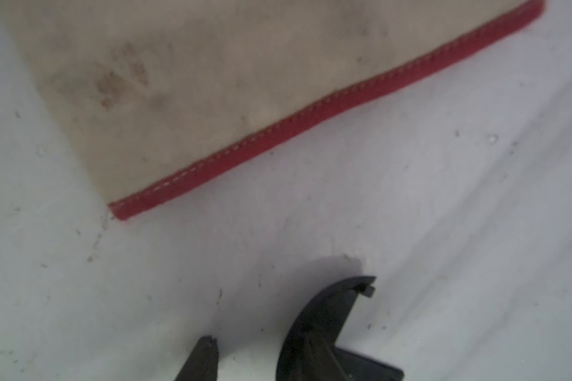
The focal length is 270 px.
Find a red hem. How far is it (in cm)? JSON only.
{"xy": [376, 87], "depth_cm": 7.3}
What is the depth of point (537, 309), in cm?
10.1
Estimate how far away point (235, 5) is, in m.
0.07
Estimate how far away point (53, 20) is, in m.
0.07
